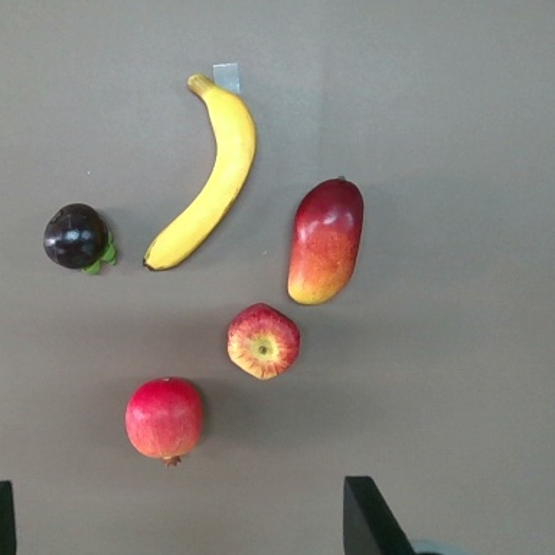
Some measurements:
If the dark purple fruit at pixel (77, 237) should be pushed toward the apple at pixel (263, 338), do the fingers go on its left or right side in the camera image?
Left.
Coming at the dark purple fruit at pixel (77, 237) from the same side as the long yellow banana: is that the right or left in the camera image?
Right.
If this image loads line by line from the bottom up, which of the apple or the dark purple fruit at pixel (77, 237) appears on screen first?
The apple.
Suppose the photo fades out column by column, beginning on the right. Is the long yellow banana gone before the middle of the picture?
No.
